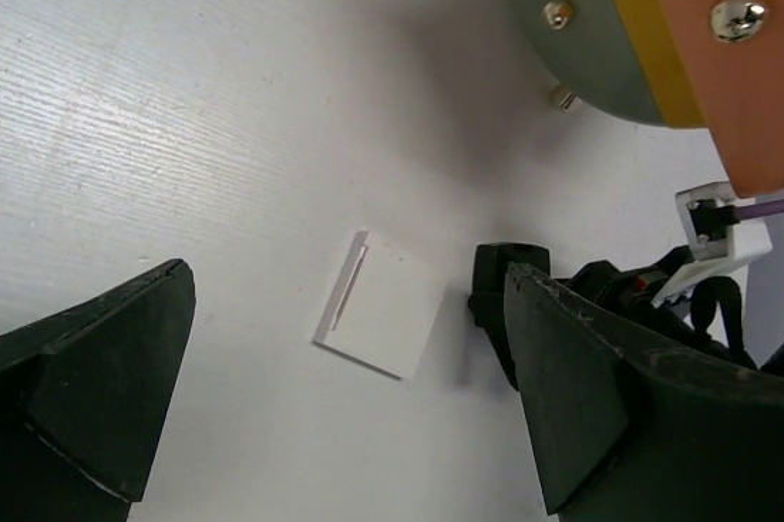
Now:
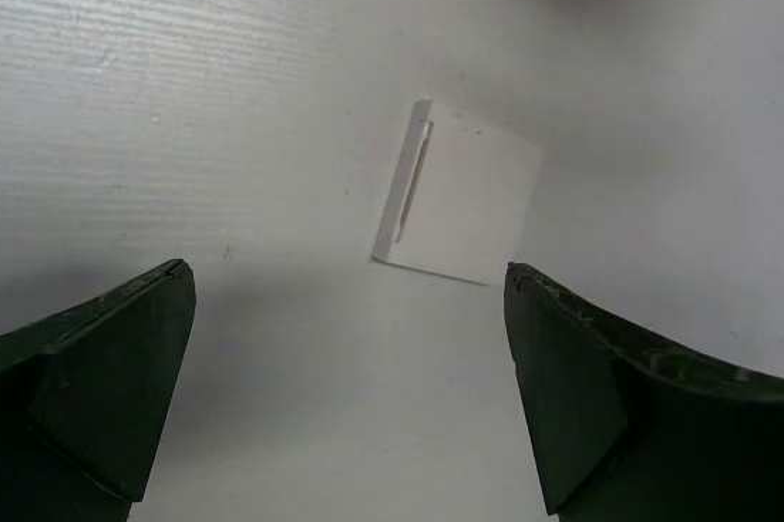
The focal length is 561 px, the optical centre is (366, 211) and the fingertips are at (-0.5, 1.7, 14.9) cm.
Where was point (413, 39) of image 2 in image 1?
[360, 188]
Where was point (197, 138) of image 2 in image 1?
[202, 233]
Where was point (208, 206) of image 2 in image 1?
[201, 282]
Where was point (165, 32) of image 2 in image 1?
[196, 161]
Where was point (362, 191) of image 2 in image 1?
[311, 289]
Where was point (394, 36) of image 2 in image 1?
[347, 185]
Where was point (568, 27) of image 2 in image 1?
[473, 195]
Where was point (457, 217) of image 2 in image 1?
[380, 318]
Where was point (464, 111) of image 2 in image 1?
[392, 242]
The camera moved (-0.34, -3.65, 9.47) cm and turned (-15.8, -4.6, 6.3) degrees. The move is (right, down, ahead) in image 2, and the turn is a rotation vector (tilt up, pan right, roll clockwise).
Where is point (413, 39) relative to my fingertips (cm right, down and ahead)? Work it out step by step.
In image 1: (360, 188)
Lens distortion: small
Corrected for the turn = (360, 188) rotated by (15.8, 4.6, -6.3) degrees = (395, 25)
Disparity in x = 395 - 413 = -18 px
Pixels from centre = 395 - 366 = 29 px
Depth = (focal length * move right - pixels from centre * move ahead) / disparity = (561 * (-0.34) - 29 * 9.47) / (-18) = (-190.74 - 274.63) / (-18) = -465.37 / (-18) = 25.9 cm
Right of the camera = (x - centre x) * depth / focal length = (413 - 366) * 25.9 / 561 = 2.2 cm
Down from the camera = (y - centre y) * depth / focal length = (39 - 211) * 25.9 / 561 = -7.9 cm
Offset = (right, down, depth) - fingertips = (2.2, -7.9, 25.9) - (-0.5, 1.7, 14.9) = (2.7, -9.6, 11.0) cm
Would closing now pinch that exact spot? no
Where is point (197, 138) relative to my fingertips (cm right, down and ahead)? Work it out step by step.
In image 1: (202, 233)
Lens distortion: small
Corrected for the turn = (202, 233) rotated by (15.8, 4.6, -6.3) degrees = (242, 93)
Disparity in x = 242 - 197 = 45 px
Pixels from centre = 242 - 366 = -124 px
Depth = (focal length * move right - pixels from centre * move ahead) / disparity = (561 * (-0.34) - (-124) * 9.47) / 45 = (-190.74 - (-1174.28)) / 45 = 983.54 / 45 = 21.9 cm
Right of the camera = (x - centre x) * depth / focal length = (197 - 366) * 21.9 / 561 = -6.6 cm
Down from the camera = (y - centre y) * depth / focal length = (138 - 211) * 21.9 / 561 = -2.8 cm
Offset = (right, down, depth) - fingertips = (-6.6, -2.8, 21.9) - (-0.5, 1.7, 14.9) = (-6.1, -4.5, 7.0) cm
Would closing now pinch that exact spot? no
